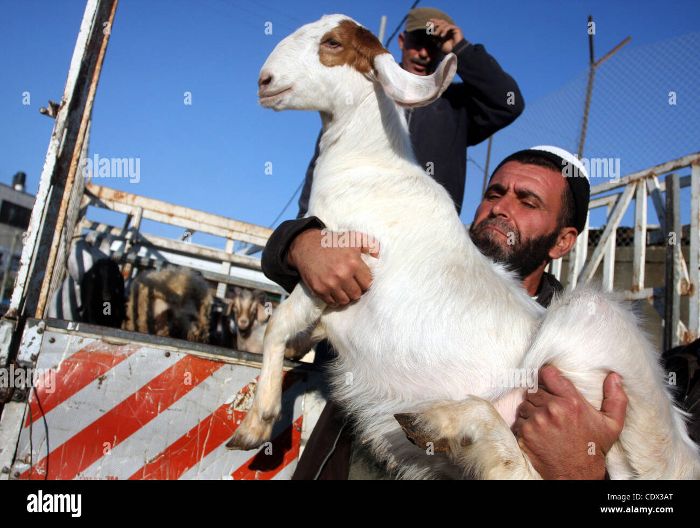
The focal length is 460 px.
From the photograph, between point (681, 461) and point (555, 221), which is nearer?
point (681, 461)

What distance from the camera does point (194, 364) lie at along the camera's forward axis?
184 centimetres

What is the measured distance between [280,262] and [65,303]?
10.1 feet

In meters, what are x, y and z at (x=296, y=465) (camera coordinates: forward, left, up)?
(1.99, 0.23, -0.87)

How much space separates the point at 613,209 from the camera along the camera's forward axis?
195 inches

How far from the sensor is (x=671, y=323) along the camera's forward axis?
3873 mm

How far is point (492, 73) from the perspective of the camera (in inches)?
98.9

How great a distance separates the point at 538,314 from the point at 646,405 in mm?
470

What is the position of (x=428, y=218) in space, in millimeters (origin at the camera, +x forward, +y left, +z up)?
(1959, -338, 195)

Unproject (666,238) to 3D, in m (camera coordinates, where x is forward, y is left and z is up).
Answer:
(4.17, -2.88, 0.23)

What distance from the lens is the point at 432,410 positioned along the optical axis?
58.4 inches

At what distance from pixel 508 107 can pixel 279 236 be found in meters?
1.57

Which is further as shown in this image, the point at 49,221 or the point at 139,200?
the point at 139,200

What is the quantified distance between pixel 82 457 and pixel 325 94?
74.4 inches

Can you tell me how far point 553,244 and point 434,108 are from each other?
1061 mm

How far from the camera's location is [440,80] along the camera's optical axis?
1.84m

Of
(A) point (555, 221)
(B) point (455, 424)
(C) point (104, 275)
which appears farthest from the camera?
(C) point (104, 275)

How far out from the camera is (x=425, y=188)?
2094 mm

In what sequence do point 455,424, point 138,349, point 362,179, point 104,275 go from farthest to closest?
point 104,275 > point 362,179 > point 138,349 > point 455,424

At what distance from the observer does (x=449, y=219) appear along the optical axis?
1999mm

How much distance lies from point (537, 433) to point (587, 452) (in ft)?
0.50

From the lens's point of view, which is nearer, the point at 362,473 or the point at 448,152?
the point at 362,473

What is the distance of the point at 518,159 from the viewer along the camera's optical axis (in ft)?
8.43
